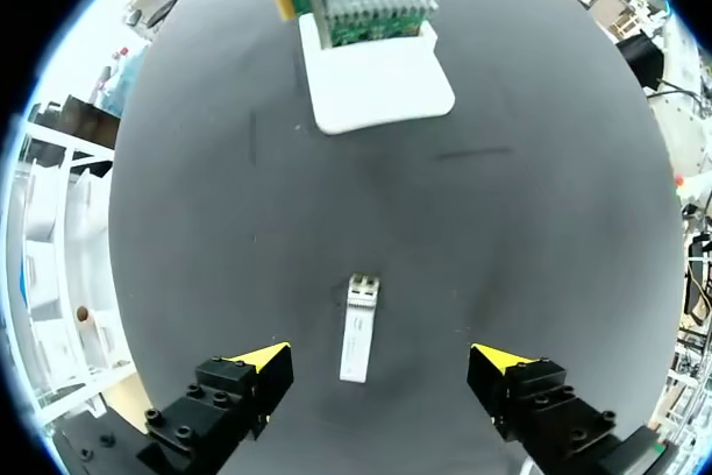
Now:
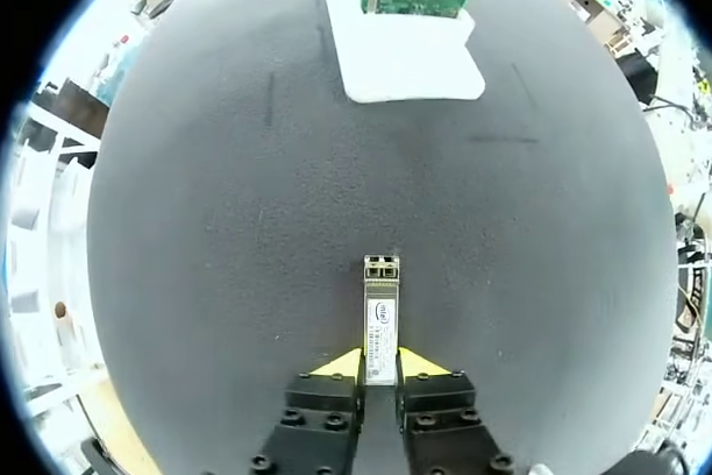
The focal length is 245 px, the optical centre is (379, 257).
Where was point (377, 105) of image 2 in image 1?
[347, 134]
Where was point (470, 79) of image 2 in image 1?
[439, 94]
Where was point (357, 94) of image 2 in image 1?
[328, 127]
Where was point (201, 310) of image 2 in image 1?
[212, 323]
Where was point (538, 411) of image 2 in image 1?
hidden
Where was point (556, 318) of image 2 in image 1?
[533, 321]
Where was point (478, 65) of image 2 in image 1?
[449, 77]
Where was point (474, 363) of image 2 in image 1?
[448, 364]
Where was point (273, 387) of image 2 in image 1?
hidden
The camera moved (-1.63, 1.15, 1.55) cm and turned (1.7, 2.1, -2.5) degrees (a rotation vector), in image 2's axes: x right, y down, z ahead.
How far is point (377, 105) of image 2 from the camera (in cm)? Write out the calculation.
Same point in image 1: (347, 134)
Lens distortion: too large to triangulate
Depth ≈ 10.8 cm
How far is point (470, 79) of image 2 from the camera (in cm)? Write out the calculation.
Same point in image 1: (439, 94)
Lens distortion: too large to triangulate
Depth ≈ 11.1 cm
